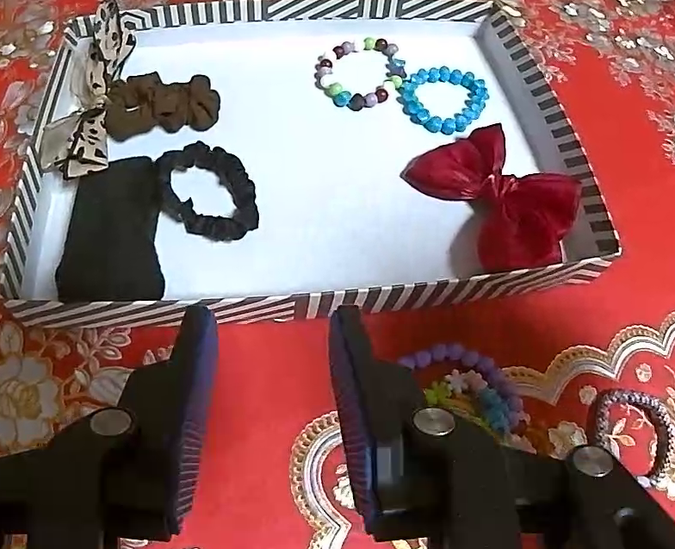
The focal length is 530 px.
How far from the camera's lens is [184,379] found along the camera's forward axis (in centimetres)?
9.5

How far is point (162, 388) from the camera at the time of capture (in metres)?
0.093

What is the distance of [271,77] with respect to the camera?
0.348 m

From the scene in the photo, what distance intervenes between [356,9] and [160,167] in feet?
0.626

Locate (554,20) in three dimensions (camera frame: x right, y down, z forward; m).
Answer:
(0.210, -0.226, 0.424)

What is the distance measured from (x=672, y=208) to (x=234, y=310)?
317mm

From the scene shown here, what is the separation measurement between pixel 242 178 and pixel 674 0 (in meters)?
0.507

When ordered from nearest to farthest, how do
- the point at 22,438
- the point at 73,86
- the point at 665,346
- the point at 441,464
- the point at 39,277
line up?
the point at 441,464 → the point at 22,438 → the point at 39,277 → the point at 665,346 → the point at 73,86

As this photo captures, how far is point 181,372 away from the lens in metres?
0.098

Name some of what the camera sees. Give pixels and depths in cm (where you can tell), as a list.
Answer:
- multicolour bead bracelet (355,73)
- grey woven bracelet (640,431)
- spotted bow (90,99): 30.3 cm
- blue bead bracelet (445,101)
- red bow (499,194): 29.6 cm
- striped-rim box (275,302): 24.4 cm

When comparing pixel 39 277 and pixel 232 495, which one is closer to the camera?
pixel 232 495

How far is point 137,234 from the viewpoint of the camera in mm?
246

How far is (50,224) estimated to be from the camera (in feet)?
0.913

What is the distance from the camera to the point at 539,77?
13.00 inches

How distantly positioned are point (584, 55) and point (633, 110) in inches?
2.72

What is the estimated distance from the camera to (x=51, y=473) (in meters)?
0.067

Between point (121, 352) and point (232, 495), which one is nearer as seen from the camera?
point (232, 495)

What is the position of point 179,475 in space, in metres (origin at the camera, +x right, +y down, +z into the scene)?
(-0.023, 0.032, 0.076)
